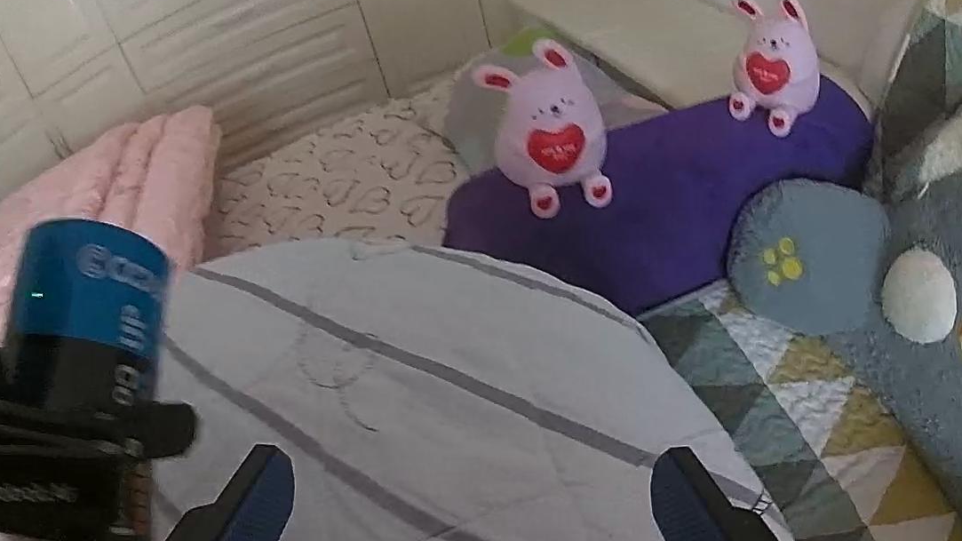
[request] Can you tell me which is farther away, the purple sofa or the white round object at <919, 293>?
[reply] the purple sofa
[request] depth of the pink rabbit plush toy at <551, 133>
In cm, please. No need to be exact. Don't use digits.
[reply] fifty centimetres
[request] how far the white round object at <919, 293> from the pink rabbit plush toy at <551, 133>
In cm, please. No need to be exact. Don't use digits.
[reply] forty centimetres
